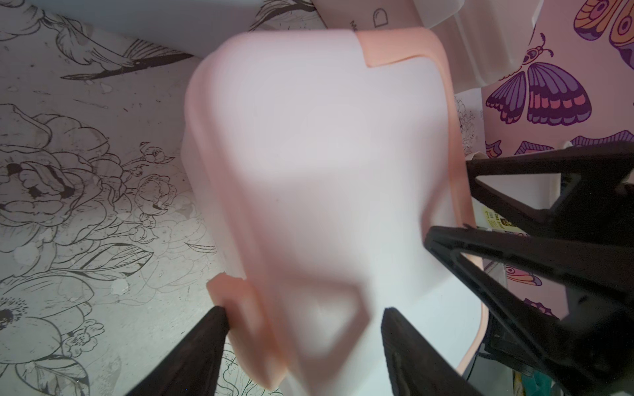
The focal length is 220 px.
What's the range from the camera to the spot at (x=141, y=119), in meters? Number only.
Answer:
0.180
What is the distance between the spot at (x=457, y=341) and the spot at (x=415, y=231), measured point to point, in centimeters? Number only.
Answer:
8.8
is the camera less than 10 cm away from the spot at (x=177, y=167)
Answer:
No
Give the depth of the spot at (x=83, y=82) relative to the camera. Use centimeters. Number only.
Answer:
16.2
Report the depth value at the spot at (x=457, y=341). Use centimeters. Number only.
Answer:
14.5
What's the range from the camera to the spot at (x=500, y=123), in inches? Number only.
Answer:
21.5
